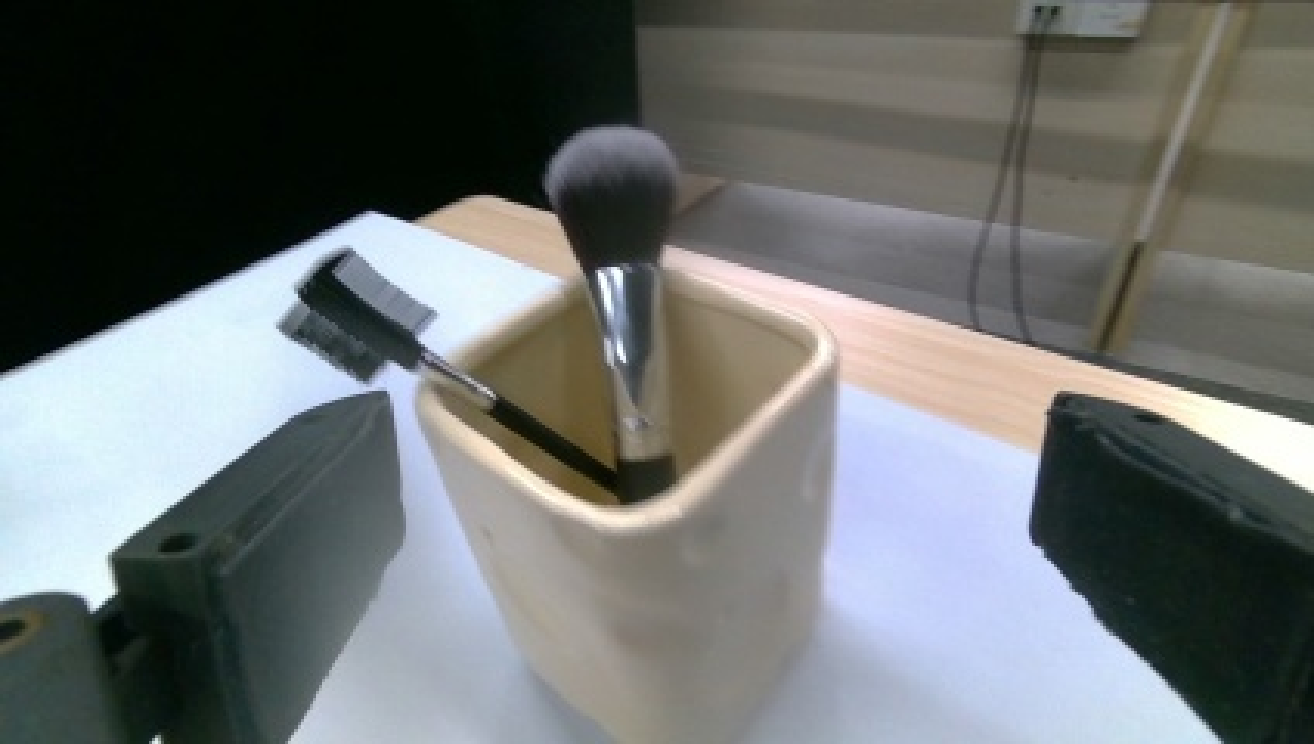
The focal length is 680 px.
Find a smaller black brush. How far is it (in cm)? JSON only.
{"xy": [357, 317], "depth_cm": 14.4}
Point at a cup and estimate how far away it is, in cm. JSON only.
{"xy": [658, 590], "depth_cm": 13.2}
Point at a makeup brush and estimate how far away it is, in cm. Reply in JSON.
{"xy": [608, 181], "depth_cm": 17.2}
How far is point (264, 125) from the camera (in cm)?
82.1
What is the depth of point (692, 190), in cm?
170.3
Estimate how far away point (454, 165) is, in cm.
103.5
